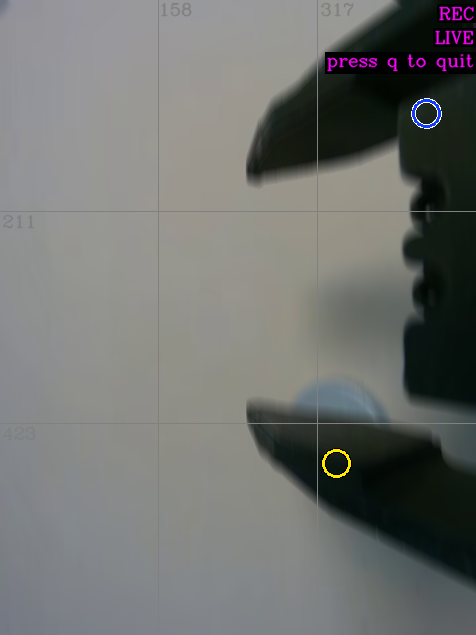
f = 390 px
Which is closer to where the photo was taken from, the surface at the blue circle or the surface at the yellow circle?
The nearer one is the surface at the blue circle.
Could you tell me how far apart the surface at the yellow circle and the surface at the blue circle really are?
Around 66 mm.
